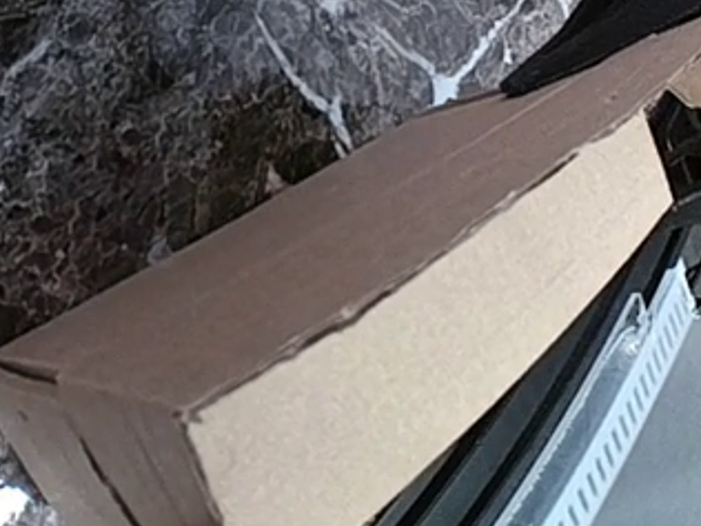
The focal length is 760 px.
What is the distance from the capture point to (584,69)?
0.691ft

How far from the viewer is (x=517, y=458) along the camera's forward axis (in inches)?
13.53

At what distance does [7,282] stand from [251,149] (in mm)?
95

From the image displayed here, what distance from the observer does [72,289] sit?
0.206m

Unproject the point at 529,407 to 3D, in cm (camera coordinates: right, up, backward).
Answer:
(8.5, -6.8, -35.1)

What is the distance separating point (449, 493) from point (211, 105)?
185mm

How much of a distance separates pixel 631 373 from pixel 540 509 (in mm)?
109

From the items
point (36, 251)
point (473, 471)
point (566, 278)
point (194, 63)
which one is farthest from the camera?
point (473, 471)

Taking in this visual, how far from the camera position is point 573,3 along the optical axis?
1.360ft

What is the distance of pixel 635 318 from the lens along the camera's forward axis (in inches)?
16.67

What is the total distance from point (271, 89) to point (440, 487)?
17.4 centimetres

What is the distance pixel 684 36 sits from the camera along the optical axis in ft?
0.632

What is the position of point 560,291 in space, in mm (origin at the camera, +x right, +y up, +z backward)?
(49, -7, -175)

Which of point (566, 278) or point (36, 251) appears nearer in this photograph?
point (566, 278)

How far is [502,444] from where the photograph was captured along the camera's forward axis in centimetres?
33.7

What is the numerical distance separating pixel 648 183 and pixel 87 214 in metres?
0.161

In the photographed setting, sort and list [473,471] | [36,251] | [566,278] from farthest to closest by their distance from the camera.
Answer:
[473,471] > [36,251] > [566,278]

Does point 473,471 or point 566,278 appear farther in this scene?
point 473,471

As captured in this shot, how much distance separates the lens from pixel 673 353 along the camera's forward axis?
18.15 inches

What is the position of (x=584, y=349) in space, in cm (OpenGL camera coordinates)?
(12.3, -4.6, -38.7)

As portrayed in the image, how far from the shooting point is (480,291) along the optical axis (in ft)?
0.496

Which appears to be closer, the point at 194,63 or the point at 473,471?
the point at 194,63

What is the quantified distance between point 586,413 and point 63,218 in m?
0.287
